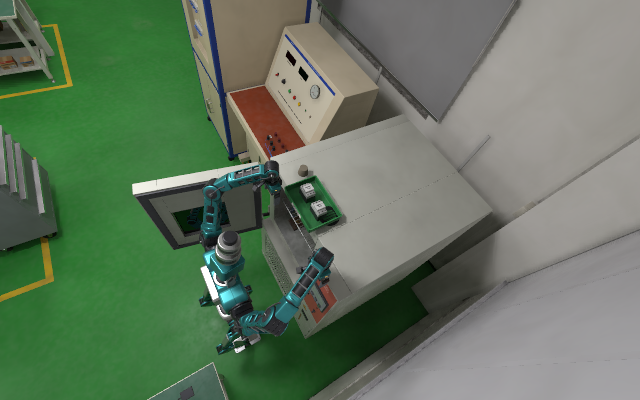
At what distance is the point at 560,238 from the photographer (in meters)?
1.42

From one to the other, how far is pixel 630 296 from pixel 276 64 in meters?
2.41

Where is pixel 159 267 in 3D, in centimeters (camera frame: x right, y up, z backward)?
(-139.3, -58.6, -249.5)

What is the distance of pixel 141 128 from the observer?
10.687 feet

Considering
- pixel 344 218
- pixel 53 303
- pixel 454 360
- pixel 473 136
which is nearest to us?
pixel 454 360

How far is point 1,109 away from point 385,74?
406.0 centimetres

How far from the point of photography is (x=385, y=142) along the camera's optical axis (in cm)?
175.0

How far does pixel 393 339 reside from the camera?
242.5 cm

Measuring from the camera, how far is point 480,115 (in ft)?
6.19

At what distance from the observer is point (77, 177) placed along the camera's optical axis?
2.82m

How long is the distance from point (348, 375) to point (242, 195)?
149.8 cm

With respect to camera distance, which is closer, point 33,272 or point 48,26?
point 33,272

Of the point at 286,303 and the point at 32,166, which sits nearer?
the point at 286,303

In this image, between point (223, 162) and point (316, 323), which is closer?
point (316, 323)

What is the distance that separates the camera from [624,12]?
1.20 metres

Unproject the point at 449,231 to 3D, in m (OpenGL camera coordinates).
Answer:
(0.665, -0.162, -1.477)

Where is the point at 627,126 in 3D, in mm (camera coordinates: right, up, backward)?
(1401, 335, -1310)

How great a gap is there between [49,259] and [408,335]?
2.96 m

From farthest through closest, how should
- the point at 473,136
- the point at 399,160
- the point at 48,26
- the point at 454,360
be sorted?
1. the point at 48,26
2. the point at 473,136
3. the point at 399,160
4. the point at 454,360

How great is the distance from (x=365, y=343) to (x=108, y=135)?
11.091 ft

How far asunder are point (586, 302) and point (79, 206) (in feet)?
11.56

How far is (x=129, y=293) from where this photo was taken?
235.3 centimetres

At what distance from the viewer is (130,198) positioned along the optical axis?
2.79 m
